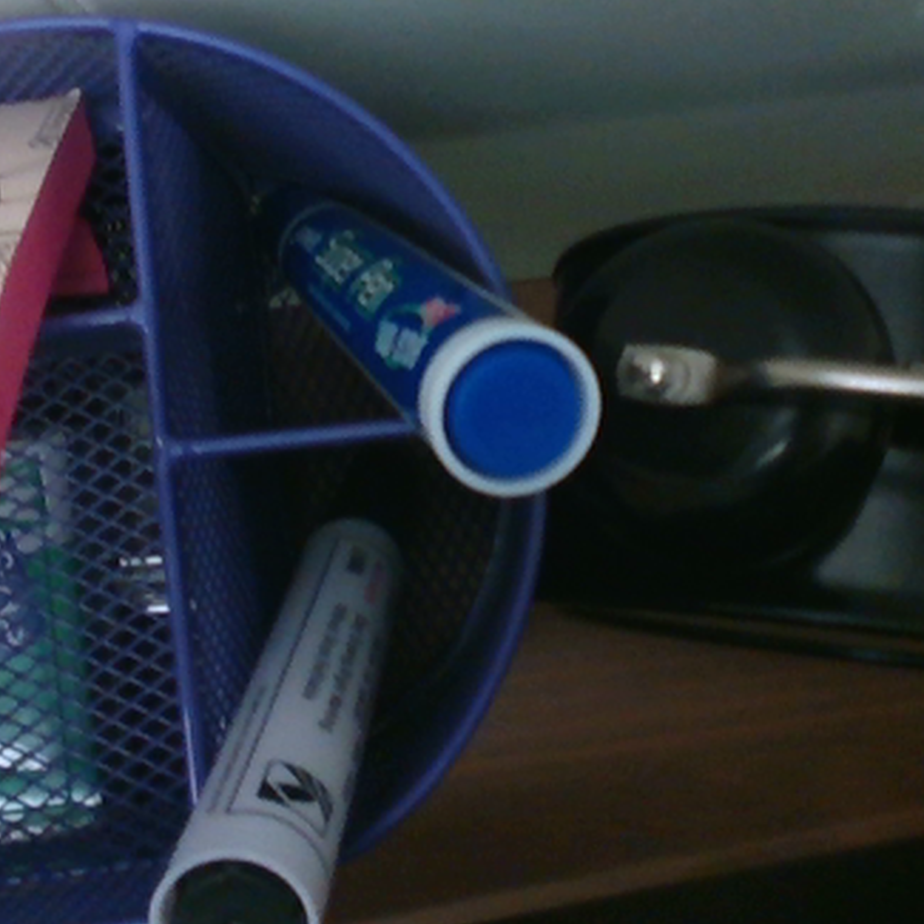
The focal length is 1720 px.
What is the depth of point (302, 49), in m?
0.252
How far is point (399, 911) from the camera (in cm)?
29.1
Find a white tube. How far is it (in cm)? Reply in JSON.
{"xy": [243, 894], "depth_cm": 17.3}
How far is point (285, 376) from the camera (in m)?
0.298
